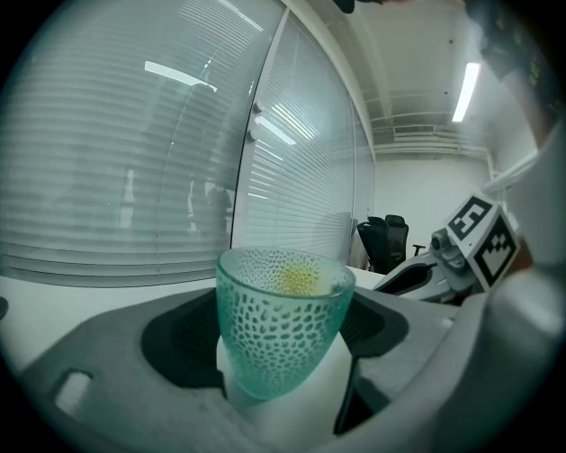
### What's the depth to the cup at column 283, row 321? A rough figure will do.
It's roughly 4 cm from the lens.

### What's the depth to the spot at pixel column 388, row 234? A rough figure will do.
It's roughly 91 cm from the lens.

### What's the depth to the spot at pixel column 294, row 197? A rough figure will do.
It's roughly 51 cm from the lens.

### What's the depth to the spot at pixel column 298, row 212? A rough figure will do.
It's roughly 54 cm from the lens.

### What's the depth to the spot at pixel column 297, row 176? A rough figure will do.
It's roughly 50 cm from the lens.

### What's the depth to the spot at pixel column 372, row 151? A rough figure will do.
It's roughly 237 cm from the lens.

